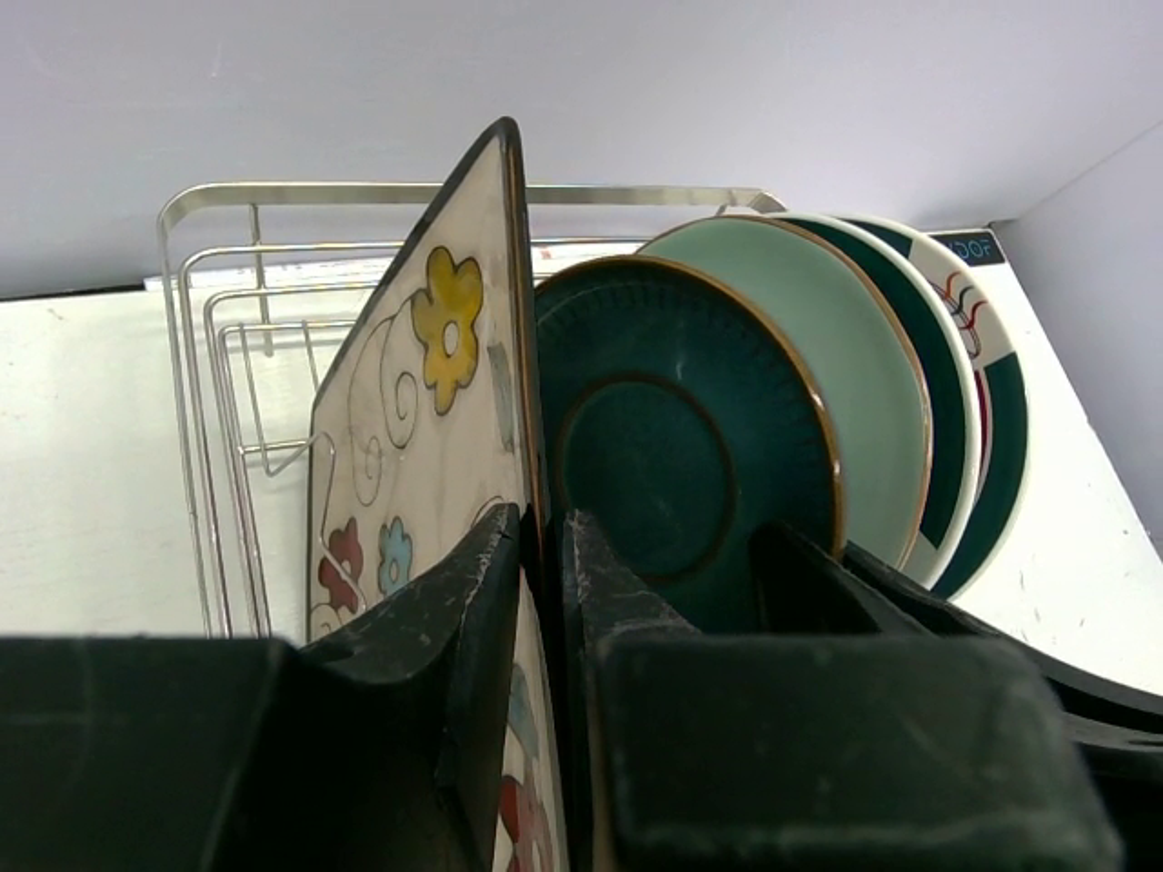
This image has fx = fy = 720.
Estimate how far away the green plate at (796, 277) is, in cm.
29.4
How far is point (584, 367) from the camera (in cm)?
24.0
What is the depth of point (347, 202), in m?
0.301
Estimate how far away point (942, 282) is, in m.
0.293
